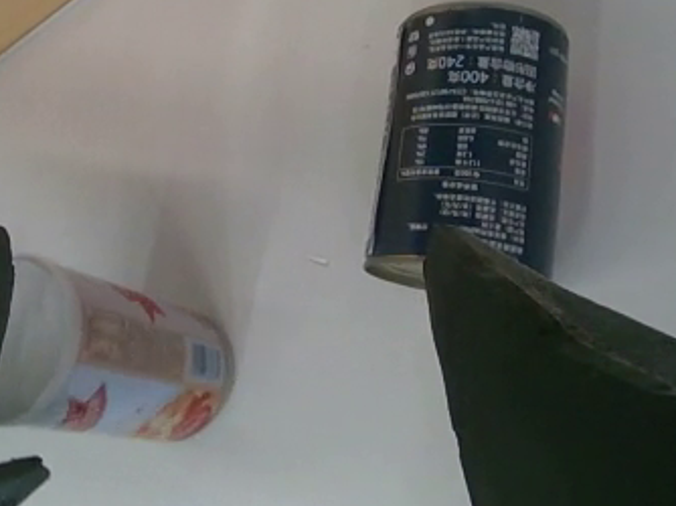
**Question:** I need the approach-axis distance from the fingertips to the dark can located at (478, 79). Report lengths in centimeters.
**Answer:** 13 centimeters

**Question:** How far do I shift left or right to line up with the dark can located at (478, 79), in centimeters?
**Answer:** Right 10 centimeters

